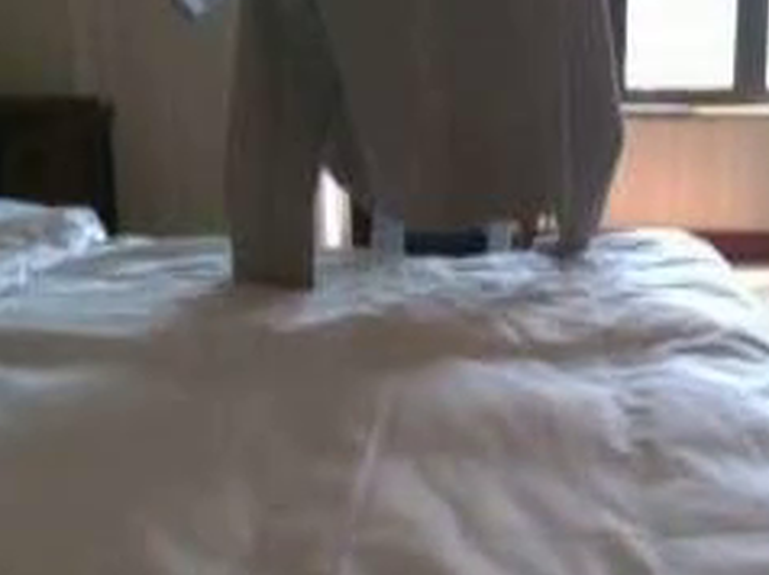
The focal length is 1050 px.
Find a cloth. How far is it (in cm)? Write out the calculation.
Position in the image: (424, 50)
Opposite edges: (243, 16), (605, 16)
Size in pixels = 605 - 243 = 362 px
True size ≈ 49.8 cm
Distance from the camera = focal length · true size / size in pixels = 1050 · 49.8 / 362 = 144.4 cm
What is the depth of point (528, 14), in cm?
143.5
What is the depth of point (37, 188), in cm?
288.1
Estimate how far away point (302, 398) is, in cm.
104.6
